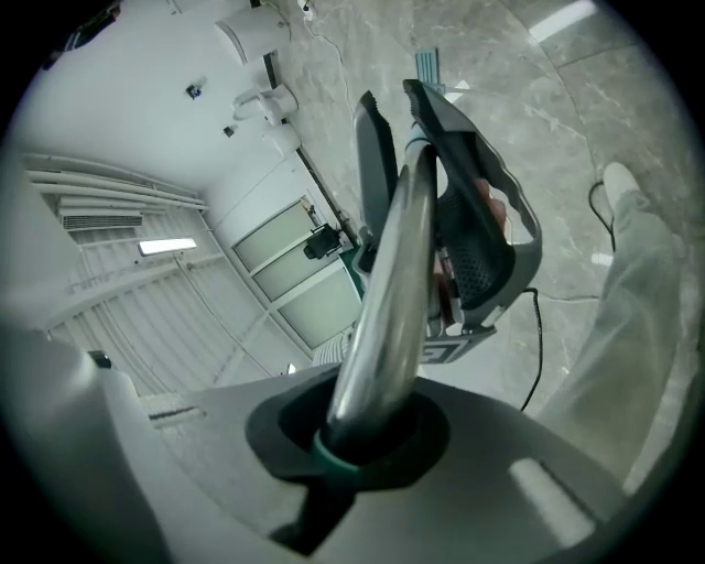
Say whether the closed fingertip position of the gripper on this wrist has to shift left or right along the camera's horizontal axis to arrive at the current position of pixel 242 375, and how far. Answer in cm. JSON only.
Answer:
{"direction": "left", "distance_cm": 175.8}

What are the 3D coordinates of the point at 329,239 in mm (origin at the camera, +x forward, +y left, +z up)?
(3393, 499, 857)

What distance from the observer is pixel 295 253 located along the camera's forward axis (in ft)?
12.088

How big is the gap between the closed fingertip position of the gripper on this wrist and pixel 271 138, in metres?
3.591

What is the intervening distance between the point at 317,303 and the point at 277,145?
3466mm

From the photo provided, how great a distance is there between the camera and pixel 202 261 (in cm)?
249.4

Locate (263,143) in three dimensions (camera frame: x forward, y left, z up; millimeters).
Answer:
(2587, 1839, 2801)

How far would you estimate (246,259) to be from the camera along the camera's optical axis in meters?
3.525

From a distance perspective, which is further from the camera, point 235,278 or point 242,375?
point 235,278

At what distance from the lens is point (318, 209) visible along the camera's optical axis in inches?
134.91

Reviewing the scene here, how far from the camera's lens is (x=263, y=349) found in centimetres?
300.8

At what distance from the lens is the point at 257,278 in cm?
367.0

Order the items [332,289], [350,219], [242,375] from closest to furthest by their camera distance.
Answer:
[242,375], [350,219], [332,289]

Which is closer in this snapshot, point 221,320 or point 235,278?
point 221,320

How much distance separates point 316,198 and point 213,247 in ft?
8.365

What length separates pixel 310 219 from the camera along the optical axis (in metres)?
3.564

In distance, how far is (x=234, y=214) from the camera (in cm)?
306.4

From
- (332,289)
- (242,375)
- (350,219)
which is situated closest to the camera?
(242,375)

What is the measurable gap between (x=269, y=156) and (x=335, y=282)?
10.402 ft

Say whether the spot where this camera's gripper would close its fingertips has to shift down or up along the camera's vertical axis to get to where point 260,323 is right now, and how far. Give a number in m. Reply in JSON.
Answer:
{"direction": "down", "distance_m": 0.878}

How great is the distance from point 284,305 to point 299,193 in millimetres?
2639

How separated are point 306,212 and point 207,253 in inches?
91.08

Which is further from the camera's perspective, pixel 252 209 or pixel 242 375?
pixel 252 209

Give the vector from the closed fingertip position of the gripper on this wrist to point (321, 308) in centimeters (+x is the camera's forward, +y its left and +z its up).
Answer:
(396.4, 80.9, -65.6)

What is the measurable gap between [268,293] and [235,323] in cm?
118.8

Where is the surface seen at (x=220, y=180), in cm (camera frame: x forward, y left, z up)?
(267.7, 284.5, 215.4)

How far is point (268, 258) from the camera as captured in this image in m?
3.620
